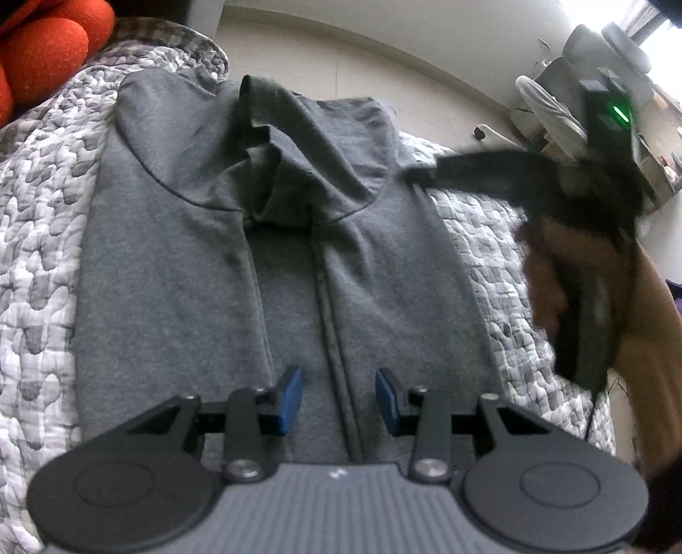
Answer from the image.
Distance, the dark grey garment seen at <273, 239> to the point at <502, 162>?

14.5 centimetres or so.

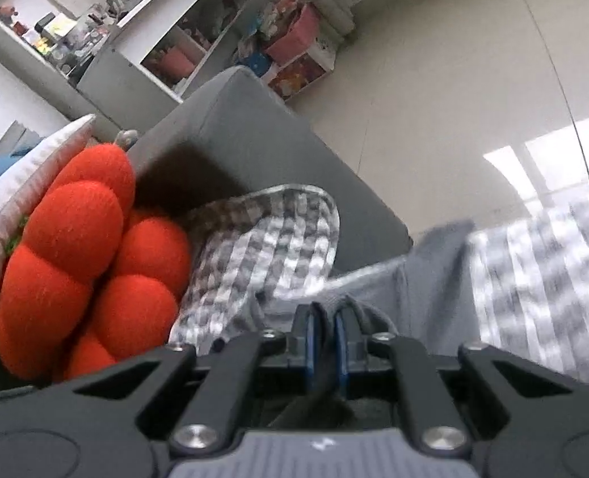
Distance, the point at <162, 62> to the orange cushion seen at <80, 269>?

121.4 centimetres or so.

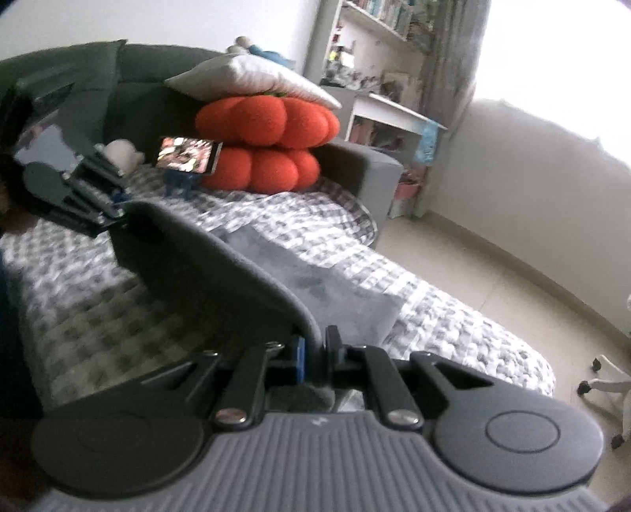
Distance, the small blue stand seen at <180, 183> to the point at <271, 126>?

24.7 centimetres or so.

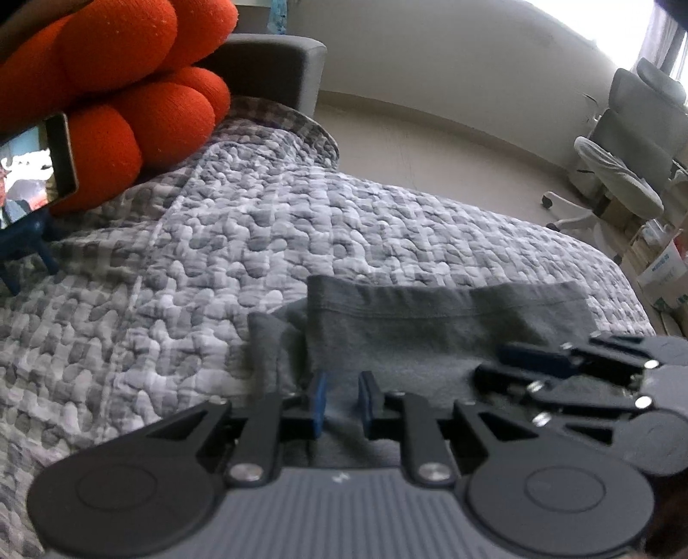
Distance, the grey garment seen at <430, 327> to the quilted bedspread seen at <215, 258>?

16.0 centimetres or so.

